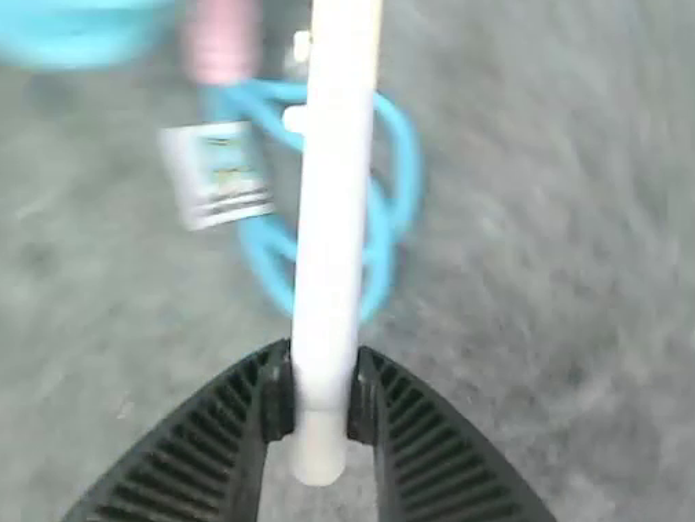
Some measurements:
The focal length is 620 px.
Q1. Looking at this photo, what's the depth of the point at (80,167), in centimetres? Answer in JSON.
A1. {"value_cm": 19.3}

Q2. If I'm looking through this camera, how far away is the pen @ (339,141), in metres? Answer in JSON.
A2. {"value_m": 0.118}

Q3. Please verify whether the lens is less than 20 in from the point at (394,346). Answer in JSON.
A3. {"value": true}

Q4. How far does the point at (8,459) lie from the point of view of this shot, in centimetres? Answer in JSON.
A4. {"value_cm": 18.7}

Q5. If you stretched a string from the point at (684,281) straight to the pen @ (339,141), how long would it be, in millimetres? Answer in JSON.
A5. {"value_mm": 167}

